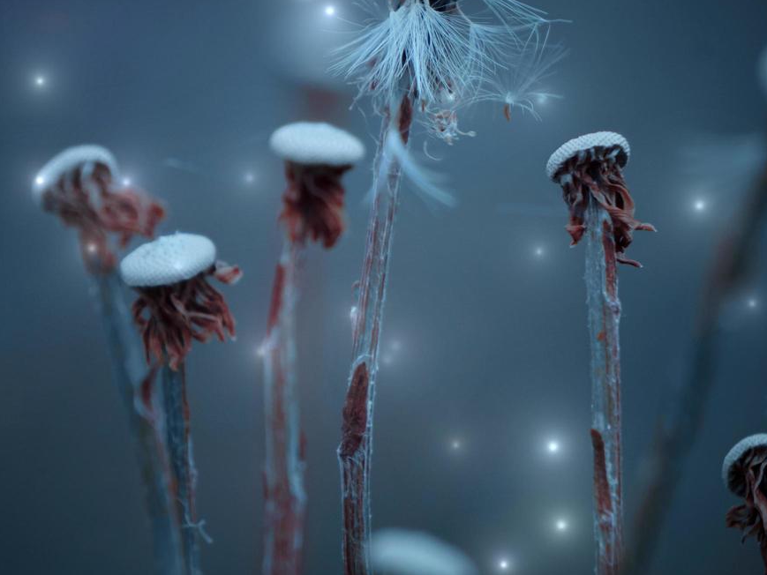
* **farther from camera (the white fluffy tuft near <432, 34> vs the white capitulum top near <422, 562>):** the white fluffy tuft
